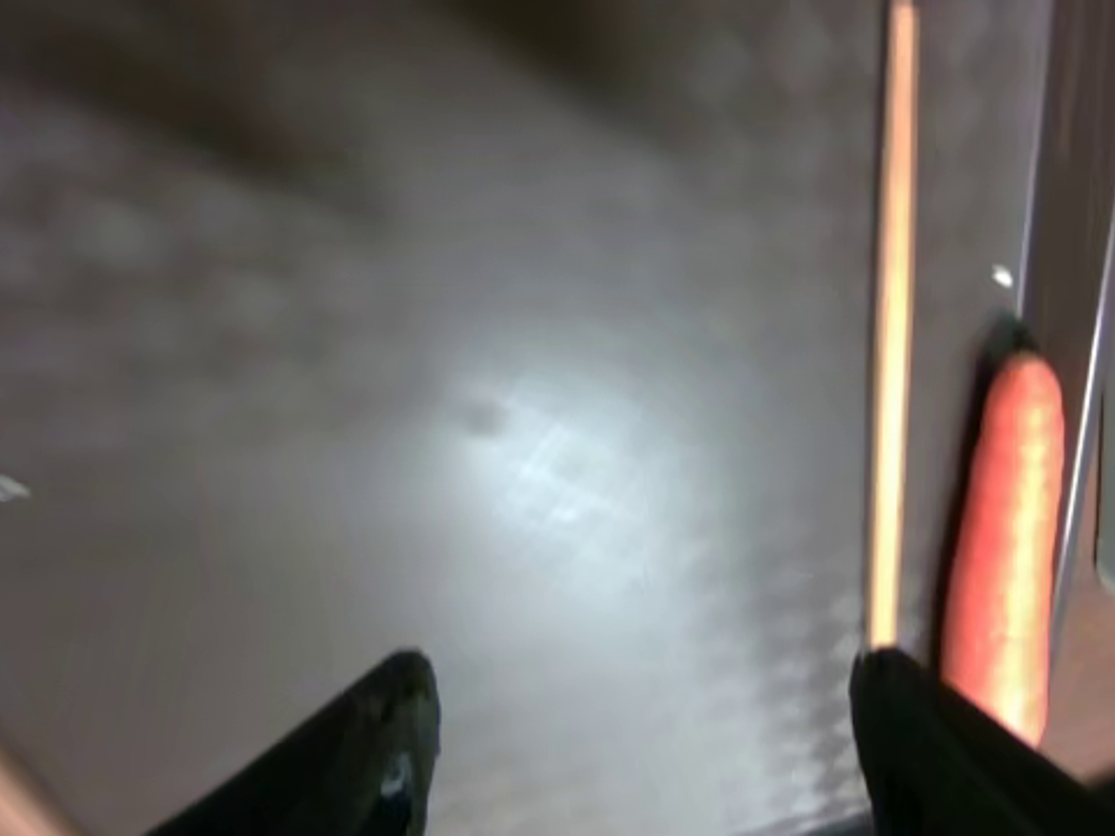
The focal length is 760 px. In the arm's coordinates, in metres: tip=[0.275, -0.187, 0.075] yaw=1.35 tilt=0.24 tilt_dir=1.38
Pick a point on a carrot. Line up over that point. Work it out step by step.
Carrot: at (995, 637)
Spot straight below the gripper: (553, 413)
Error right in the image ≈ 0.114 m
Error up in the image ≈ -0.070 m
Image right, in the arm's axes = (cos(yaw), sin(yaw)) = (cos(1.35), sin(1.35)) = (0.219, 0.976)
Image up, in the arm's axes = (-sin(yaw), cos(yaw)) = (-0.976, 0.219)
Move = error right × image right + error up × image up = 0.114 × (0.219, 0.976) + (-0.070) × (-0.976, 0.219) = (0.093, 0.096) m
Target = tip + move = (0.275, -0.187) + (0.093, 0.096) = (0.368, -0.091) m
Distance to move = √(0.093² + 0.096²) = 0.134 m
Lined up to begin with (within 0.02 m)? 0.134 ≥ 0.02, so no
